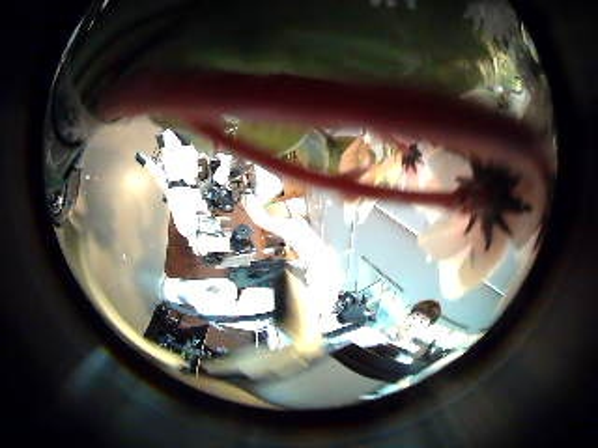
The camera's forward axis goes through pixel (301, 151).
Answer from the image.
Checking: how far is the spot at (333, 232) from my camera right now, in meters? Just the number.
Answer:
4.094
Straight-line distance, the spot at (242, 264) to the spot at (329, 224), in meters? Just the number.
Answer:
4.795
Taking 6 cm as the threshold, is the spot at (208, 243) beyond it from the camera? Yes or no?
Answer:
yes
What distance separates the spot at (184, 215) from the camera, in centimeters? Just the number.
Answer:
16.2
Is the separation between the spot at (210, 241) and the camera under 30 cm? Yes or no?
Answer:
yes
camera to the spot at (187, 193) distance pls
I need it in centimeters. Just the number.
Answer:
16.7
